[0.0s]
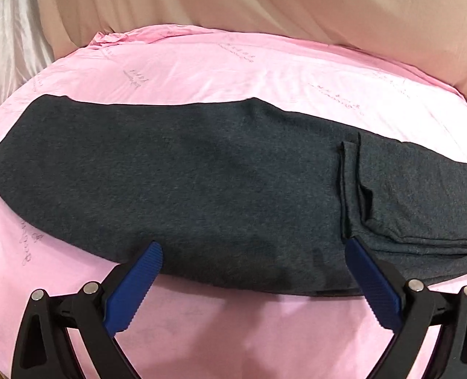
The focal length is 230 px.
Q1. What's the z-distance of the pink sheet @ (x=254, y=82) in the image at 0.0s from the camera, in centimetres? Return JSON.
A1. {"result_cm": 32.5}

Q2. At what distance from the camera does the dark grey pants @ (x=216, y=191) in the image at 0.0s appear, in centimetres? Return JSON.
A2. {"result_cm": 18.1}

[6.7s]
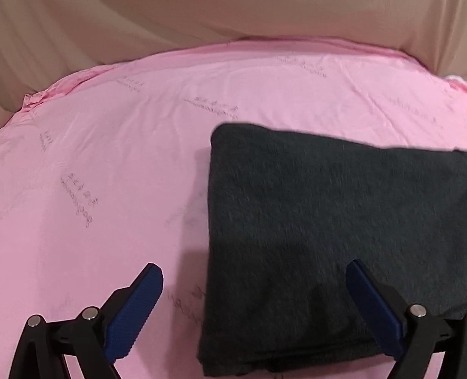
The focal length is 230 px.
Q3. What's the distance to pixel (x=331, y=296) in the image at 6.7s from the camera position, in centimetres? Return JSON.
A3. {"result_cm": 12.4}

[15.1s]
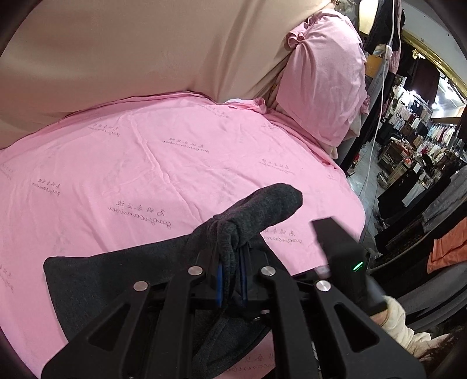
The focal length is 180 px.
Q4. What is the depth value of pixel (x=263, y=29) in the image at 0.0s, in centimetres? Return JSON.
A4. {"result_cm": 42.2}

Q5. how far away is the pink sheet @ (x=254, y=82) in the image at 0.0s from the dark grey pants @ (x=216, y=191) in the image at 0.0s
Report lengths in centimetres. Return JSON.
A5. {"result_cm": 22.7}

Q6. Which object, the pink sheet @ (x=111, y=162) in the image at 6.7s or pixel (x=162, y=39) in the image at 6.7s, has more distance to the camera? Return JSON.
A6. {"result": "pixel (x=162, y=39) in the image at 6.7s"}

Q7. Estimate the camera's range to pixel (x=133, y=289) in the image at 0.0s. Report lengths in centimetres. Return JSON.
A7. {"result_cm": 8.3}

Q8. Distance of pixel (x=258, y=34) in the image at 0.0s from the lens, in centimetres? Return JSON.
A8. {"result_cm": 43.3}

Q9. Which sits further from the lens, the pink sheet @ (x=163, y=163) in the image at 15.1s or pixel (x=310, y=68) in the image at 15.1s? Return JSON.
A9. {"result": "pixel (x=310, y=68) in the image at 15.1s"}

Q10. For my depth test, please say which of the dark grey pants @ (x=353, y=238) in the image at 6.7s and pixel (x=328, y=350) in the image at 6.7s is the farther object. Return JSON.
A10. {"result": "dark grey pants @ (x=353, y=238) in the image at 6.7s"}

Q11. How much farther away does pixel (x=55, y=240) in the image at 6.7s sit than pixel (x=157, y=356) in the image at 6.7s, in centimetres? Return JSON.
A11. {"result_cm": 7.0}

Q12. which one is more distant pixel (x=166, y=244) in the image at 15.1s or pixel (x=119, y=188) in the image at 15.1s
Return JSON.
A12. {"result": "pixel (x=119, y=188) in the image at 15.1s"}

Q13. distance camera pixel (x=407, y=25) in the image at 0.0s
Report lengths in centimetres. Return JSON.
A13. {"result_cm": 27.1}

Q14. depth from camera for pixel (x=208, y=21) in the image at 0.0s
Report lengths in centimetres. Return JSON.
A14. {"result_cm": 42.8}

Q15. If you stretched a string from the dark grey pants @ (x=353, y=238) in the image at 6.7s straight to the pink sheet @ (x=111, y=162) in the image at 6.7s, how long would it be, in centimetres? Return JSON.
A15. {"result_cm": 28.4}

